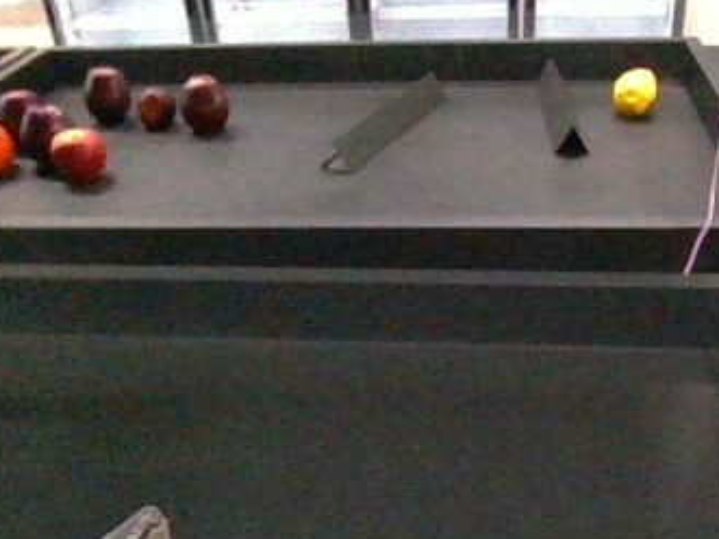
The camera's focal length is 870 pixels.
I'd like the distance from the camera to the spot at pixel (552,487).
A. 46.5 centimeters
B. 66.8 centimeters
B

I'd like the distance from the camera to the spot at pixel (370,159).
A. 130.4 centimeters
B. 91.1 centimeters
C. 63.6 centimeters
A

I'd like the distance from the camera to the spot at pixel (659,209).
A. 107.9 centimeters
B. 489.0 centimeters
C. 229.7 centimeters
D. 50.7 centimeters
A

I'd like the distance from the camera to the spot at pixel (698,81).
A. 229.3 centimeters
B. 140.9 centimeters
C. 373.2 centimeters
B

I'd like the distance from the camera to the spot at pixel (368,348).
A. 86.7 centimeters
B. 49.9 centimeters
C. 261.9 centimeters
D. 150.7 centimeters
A

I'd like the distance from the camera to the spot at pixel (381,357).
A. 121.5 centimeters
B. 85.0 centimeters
B

